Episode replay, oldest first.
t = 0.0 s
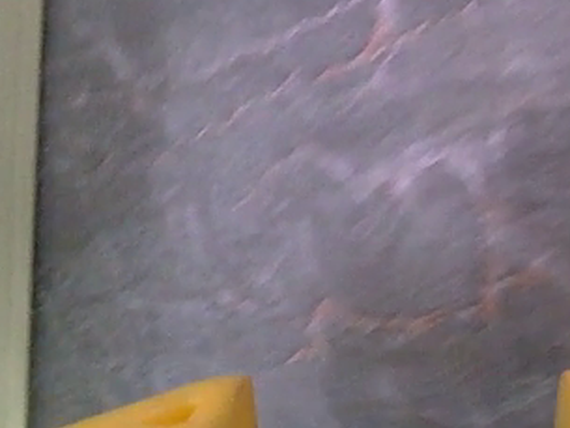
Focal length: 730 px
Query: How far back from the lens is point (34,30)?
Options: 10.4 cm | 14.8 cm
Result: 14.8 cm
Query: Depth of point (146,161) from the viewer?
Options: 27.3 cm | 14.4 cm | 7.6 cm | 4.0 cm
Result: 14.4 cm
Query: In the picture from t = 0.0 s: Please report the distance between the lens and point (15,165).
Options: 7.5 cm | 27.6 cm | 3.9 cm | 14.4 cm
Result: 14.4 cm
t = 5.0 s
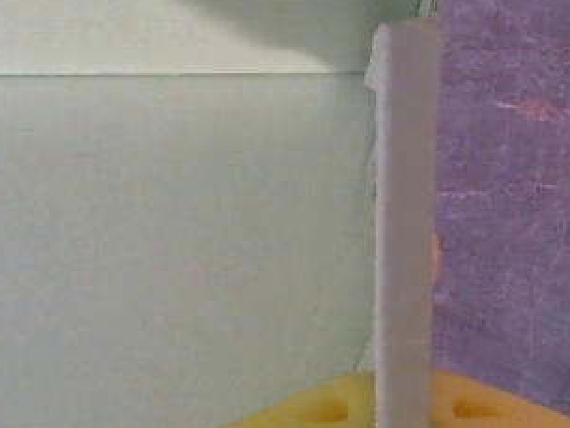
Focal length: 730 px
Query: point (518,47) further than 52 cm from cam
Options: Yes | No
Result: No
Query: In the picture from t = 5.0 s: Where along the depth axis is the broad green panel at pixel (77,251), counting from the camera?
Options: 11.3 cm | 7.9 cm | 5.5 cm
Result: 11.3 cm
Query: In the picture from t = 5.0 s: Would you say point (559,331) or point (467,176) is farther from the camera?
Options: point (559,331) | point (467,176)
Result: point (467,176)
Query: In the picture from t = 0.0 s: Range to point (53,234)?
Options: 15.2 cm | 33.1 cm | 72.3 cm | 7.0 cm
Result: 15.2 cm
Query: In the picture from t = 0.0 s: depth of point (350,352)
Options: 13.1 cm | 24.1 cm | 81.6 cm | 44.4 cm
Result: 13.1 cm
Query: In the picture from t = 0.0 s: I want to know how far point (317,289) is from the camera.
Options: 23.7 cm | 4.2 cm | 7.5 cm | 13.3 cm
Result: 13.3 cm
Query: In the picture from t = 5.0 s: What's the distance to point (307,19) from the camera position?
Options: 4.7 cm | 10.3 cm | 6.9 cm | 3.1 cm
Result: 10.3 cm
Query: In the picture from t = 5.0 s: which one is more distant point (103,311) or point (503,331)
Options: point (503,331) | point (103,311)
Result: point (503,331)
